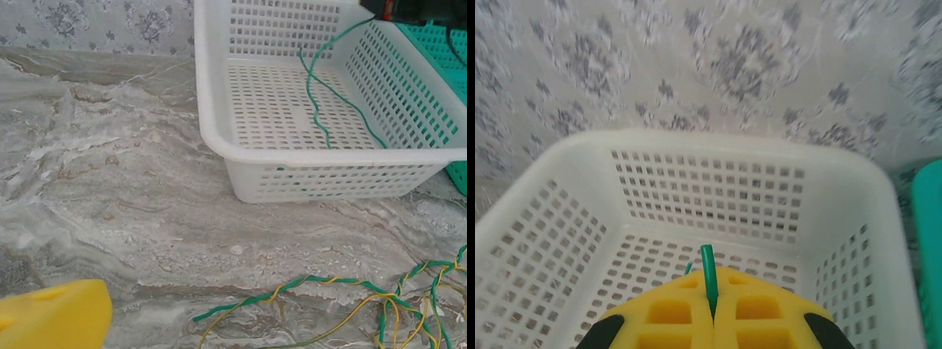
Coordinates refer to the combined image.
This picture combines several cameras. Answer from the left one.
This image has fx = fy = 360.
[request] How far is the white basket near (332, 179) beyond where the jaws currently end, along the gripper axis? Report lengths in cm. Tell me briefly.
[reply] 21.8cm.
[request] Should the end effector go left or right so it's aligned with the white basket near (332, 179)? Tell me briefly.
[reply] Right, no doubt.
